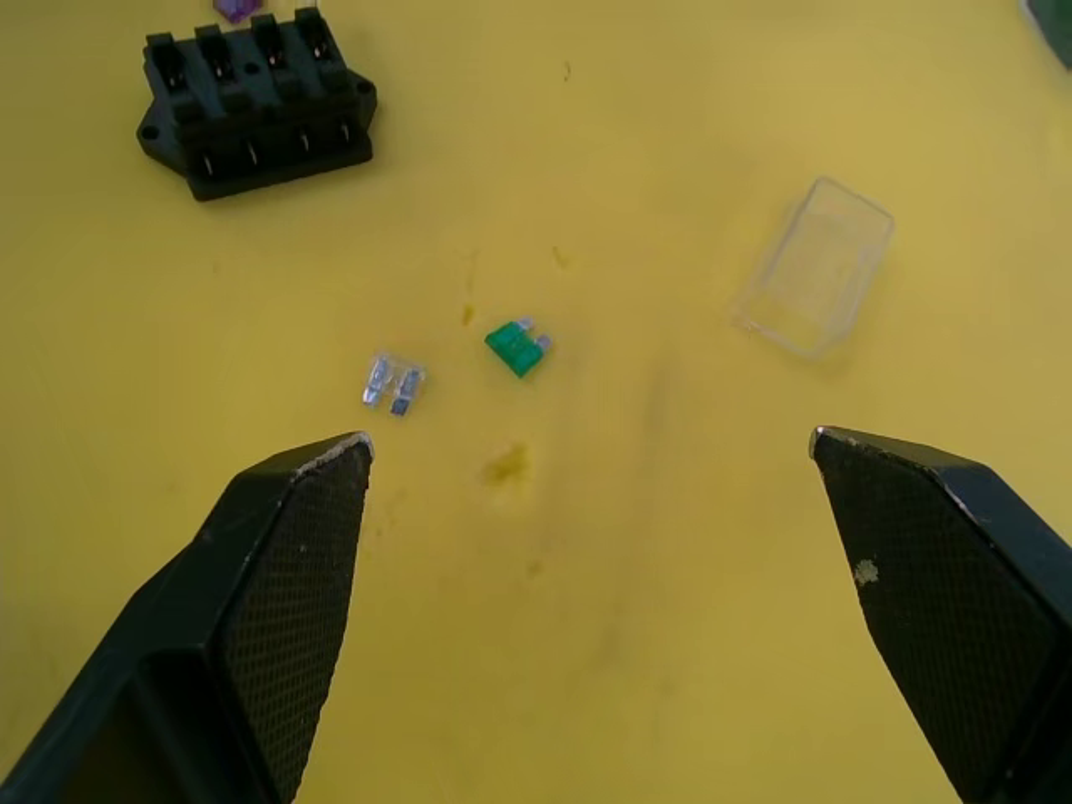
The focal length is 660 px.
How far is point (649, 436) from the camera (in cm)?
22.5
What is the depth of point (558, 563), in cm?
20.5
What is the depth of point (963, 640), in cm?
6.9
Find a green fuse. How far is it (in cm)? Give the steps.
Pixel: (511, 342)
Edges: (503, 327), (538, 361)
Size in the image = sqrt((538 - 503)^2 + (361 - 327)^2) = 49 px
Actual size: about 1.6 cm
Depth = focal length * actual size / size in the image = 660 * 1.6 / 49 = 21.6 cm
